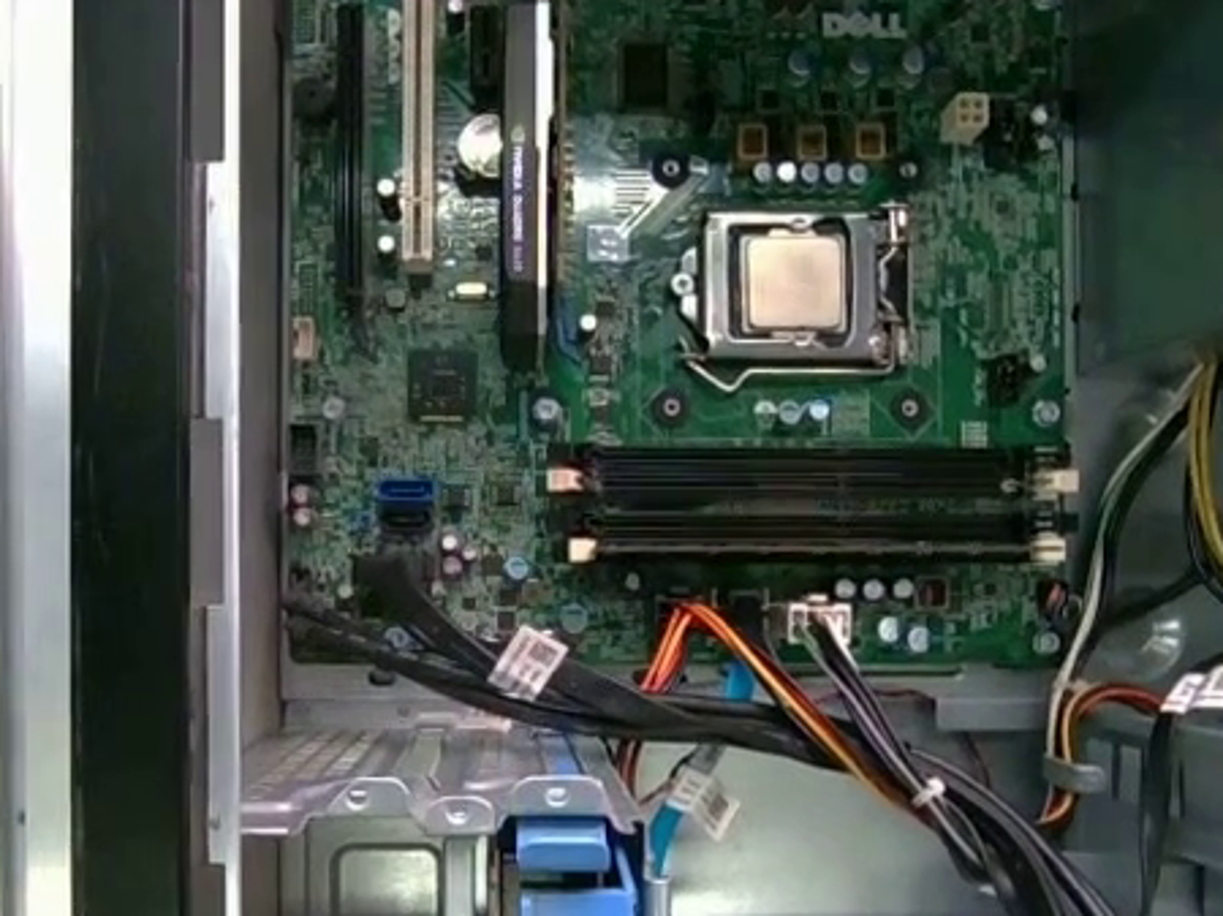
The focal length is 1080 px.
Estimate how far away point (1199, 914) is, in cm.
34.3
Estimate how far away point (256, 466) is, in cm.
30.2
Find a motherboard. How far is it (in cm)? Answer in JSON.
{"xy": [680, 224], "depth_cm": 33.7}
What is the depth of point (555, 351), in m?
0.335
